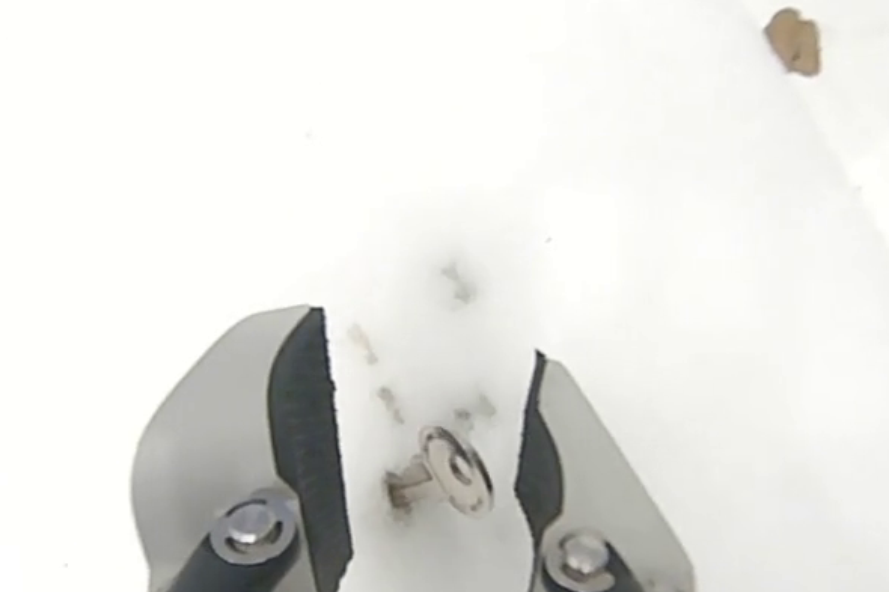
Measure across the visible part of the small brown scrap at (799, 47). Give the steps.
Physical size ≈ 1.5 cm
Endpoints: (780, 11), (815, 76)
Size in pixels = √((815 − 780)² + (76 − 11)²) = 74 px
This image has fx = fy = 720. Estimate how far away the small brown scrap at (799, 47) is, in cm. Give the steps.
Distance = focal length × physical size / size in pixels = 720 × 1.5 / 74 = 14.6 cm
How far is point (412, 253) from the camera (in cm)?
15.3
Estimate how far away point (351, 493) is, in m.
0.154
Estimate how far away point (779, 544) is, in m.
0.143
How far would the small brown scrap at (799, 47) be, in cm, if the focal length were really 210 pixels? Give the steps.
Distance = focal length × physical size / size in pixels = 210 × 1.5 / 74 = 4.3 cm
